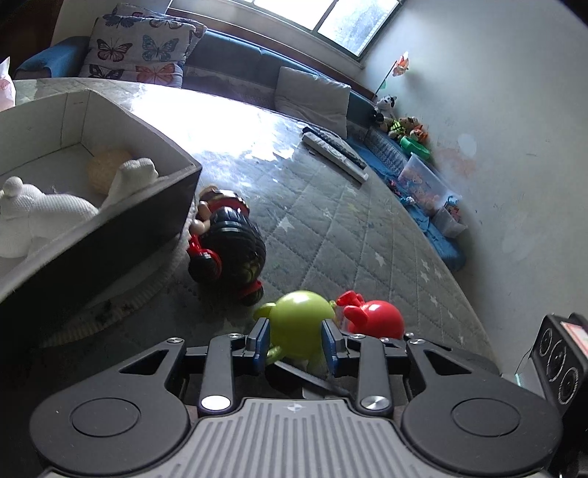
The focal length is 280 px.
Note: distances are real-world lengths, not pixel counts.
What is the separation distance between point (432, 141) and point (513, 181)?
75.8 cm

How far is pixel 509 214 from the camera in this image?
55.51 inches

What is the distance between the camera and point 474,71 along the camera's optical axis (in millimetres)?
1440

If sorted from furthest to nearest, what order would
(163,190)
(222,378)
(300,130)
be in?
(300,130) → (163,190) → (222,378)

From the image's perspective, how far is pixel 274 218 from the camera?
302 millimetres

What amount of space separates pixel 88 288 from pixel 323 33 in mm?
3055

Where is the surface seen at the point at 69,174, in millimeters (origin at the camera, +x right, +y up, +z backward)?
(-220, 82, -187)

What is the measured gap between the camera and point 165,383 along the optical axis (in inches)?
2.55

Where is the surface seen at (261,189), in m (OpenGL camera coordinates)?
(-0.043, 0.086, -0.331)

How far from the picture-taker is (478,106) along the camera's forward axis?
4.892 feet

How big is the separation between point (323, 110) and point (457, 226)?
1242 millimetres

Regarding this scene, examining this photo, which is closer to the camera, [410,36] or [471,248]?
[471,248]

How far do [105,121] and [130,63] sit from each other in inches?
52.08

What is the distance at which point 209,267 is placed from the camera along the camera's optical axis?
0.164 metres

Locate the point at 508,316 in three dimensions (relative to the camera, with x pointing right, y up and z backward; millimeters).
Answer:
(1427, -392, -1402)

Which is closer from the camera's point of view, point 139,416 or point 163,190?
point 139,416

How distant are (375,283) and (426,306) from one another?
0.099 m

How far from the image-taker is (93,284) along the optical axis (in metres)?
0.135

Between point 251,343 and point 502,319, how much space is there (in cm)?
198.0

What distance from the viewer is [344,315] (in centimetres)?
22.0

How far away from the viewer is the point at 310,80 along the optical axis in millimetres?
1618

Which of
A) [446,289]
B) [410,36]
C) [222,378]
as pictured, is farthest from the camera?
[410,36]

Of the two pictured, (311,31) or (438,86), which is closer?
(438,86)
